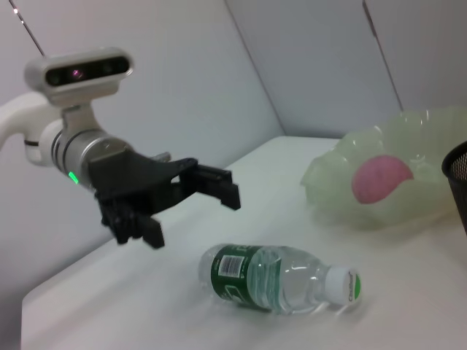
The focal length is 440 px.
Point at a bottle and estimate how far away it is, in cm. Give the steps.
Location: (277, 280)
Edge pixels: (278, 313), (281, 245)
Apparent span = sqrt((281 - 278)^2 + (313 - 245)^2) = 68 px
Real span: about 6.3 cm
Depth = focal length * real span / apparent span = 440 * 6.3 / 68 = 40.8 cm
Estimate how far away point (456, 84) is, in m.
0.517
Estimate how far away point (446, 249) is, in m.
0.407
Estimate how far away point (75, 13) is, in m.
0.791
